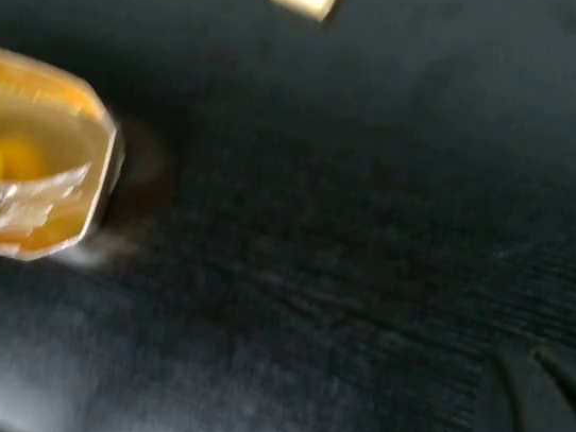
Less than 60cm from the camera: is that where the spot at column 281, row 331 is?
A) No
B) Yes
B
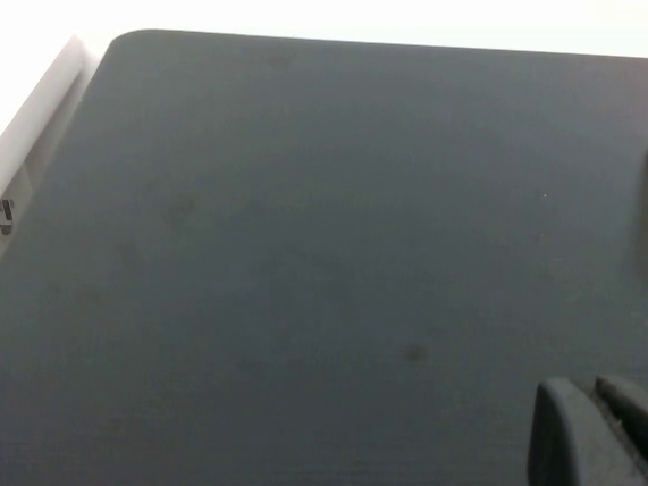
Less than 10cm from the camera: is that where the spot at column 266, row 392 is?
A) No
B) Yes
A
